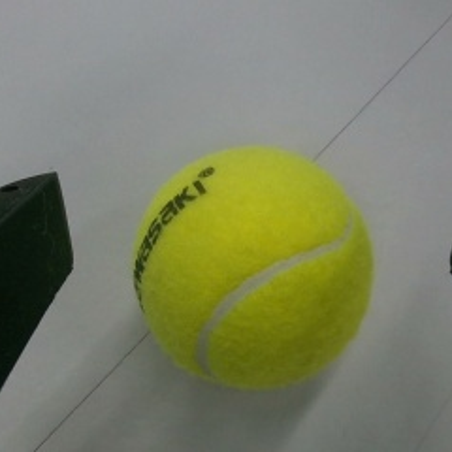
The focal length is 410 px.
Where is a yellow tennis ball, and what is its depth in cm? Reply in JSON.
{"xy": [257, 266], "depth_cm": 8.6}
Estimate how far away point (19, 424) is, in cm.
12.2
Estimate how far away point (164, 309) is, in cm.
9.5
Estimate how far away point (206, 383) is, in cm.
13.1
